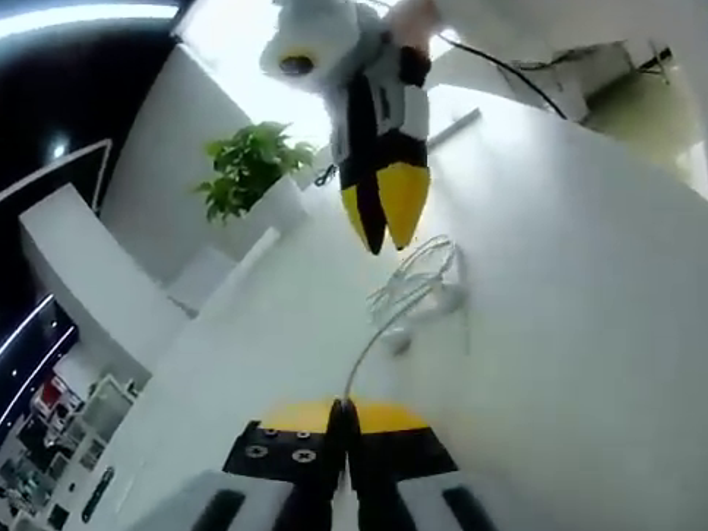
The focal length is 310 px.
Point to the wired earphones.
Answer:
(417, 288)

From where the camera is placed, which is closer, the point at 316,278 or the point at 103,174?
the point at 316,278

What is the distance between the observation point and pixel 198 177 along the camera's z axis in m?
2.447

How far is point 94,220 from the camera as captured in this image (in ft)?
7.077

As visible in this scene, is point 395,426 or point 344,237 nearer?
point 395,426

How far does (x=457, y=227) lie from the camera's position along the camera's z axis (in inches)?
8.38

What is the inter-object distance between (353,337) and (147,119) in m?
3.149

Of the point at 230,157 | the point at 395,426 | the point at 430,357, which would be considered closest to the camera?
the point at 395,426

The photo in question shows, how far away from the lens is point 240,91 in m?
2.010

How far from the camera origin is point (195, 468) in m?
0.181

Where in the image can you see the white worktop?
(587, 369)

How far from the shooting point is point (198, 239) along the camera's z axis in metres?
2.792

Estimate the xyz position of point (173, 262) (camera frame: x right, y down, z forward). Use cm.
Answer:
(-201.3, -1.4, 300.5)

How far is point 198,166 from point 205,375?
2578 millimetres

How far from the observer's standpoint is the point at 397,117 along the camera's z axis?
160 millimetres

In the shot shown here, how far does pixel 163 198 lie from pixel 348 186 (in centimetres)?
313.1

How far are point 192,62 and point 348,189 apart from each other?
2.718 metres

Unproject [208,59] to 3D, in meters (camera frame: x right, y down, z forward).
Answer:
(-1.163, -1.678, 1.869)

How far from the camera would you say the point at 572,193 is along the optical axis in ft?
0.465
